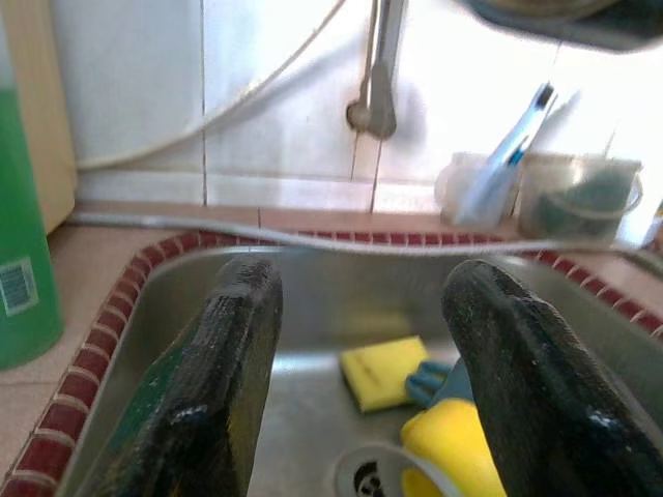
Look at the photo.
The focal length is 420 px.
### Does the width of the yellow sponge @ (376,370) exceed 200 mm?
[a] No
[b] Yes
a

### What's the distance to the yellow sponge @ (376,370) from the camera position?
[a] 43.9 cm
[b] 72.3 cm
a

